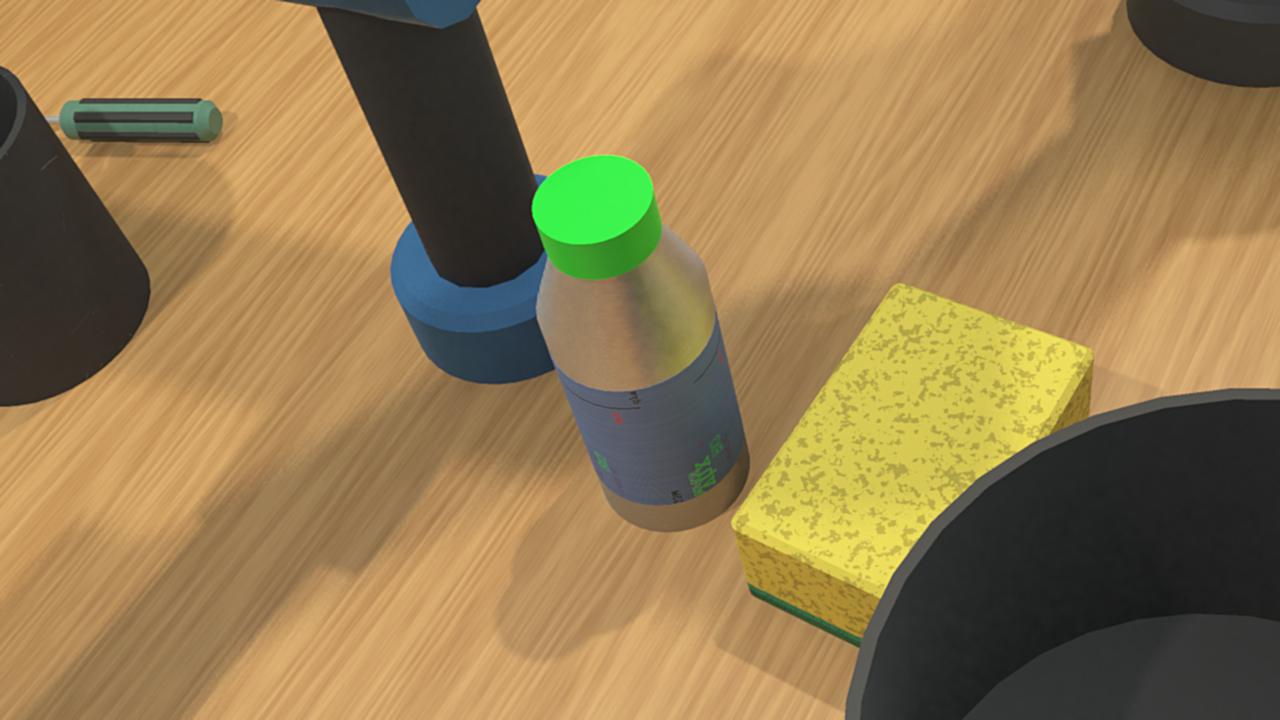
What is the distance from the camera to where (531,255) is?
458mm

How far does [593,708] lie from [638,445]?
0.074 meters

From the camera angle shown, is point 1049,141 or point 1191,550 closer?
point 1191,550

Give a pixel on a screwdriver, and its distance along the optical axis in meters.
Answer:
(140, 120), 0.580 meters

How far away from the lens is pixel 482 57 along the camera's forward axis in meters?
0.406

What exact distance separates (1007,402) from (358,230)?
0.843 feet

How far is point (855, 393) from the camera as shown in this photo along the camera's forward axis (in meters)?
0.402

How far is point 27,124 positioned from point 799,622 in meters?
0.290

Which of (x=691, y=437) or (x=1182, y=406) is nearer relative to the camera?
(x=1182, y=406)

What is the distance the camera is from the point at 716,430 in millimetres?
406

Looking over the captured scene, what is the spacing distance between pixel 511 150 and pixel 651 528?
119 millimetres

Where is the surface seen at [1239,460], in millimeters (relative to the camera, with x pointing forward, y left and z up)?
(328, -135, -23)

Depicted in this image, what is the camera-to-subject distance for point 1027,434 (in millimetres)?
384

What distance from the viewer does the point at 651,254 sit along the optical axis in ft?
1.183

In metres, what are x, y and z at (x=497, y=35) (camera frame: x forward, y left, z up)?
(0.594, 0.058, 0.132)

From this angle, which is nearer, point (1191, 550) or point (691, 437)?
point (1191, 550)

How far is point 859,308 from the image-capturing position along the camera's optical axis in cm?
47.0

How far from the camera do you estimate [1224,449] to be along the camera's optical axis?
0.326 m

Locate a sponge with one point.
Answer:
(898,450)
